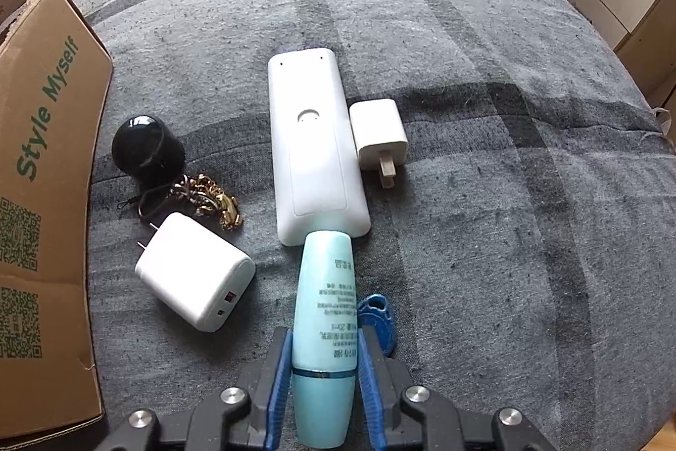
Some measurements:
On the screen, which way vertically is the white charger plug near (191, 268) from the teal tube near (323, 351)? Up or down? up
Which horizontal direction must the white charger plug near (191, 268) itself travel to be centred in the picture? right
Is the teal tube near (323, 351) over 5 centimetres wide? True or false? False
If you use the teal tube near (323, 351) as a reference, is the white charger plug near (191, 268) on the left or the right in the photo? left
To get the white charger plug near (191, 268) over to the white remote near (318, 175), would it have to go right or left in the image? right
with the white charger plug near (191, 268) as reference, is the white remote near (318, 175) up or down in the image up
